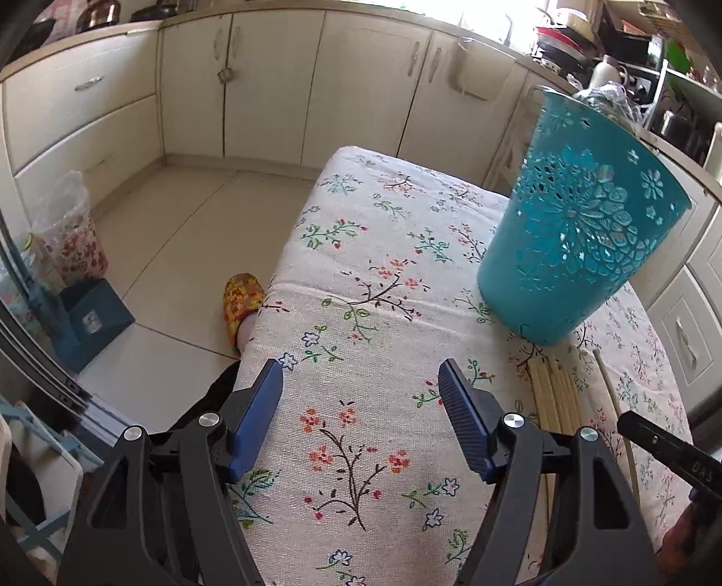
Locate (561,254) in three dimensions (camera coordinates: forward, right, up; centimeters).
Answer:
(13.7, 12.1, 2.3)

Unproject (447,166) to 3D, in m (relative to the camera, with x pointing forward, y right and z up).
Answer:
(0.989, 0.336, 0.492)

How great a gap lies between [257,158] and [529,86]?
1.128 m

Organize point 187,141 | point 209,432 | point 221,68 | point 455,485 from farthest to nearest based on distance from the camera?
1. point 187,141
2. point 221,68
3. point 455,485
4. point 209,432

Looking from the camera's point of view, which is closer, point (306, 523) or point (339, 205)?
point (306, 523)

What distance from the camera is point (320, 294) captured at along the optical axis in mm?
170

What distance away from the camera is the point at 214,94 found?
32.10 inches

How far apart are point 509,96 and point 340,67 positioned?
2.011 feet

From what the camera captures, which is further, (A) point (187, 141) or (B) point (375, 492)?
(A) point (187, 141)

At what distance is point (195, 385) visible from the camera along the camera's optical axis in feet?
1.648

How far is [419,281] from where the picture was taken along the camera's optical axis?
0.656 ft

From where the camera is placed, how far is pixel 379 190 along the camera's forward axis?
27.6cm

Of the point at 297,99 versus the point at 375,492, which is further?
the point at 297,99

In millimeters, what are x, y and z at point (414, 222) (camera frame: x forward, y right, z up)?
(252, 49, 65)

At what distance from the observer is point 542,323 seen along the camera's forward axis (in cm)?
17.0

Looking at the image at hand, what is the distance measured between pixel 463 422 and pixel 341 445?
0.057 metres

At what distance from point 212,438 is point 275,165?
1203 millimetres

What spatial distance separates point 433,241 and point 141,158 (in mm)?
1342

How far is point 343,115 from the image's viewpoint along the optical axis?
89.1cm

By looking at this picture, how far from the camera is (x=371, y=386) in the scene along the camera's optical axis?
13.8cm

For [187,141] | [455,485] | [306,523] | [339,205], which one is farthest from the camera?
[187,141]

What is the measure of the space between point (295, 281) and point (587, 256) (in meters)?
0.180

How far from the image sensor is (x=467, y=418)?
0.082m
